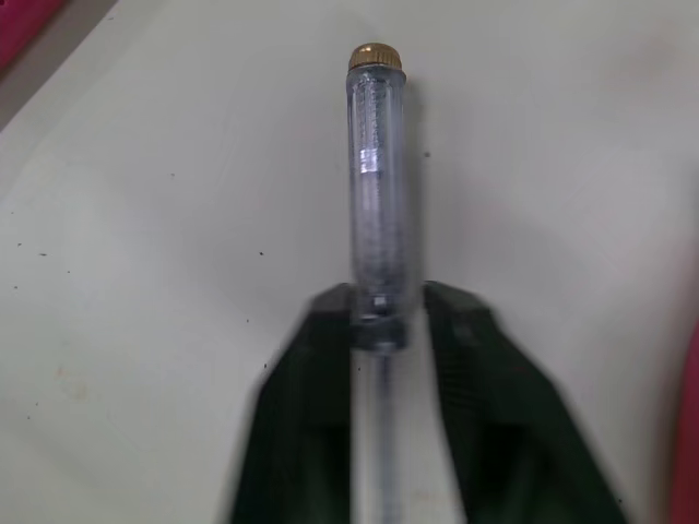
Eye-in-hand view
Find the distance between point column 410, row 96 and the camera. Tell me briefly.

About 10.3cm from the camera.

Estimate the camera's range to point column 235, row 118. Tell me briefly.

Looks like 10.9cm.

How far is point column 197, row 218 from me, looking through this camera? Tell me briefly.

I'd say 11.0cm.

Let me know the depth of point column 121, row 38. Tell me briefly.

Depth: 11.2cm.

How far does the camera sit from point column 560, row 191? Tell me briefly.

Point column 560, row 191 sits about 10.1cm away.

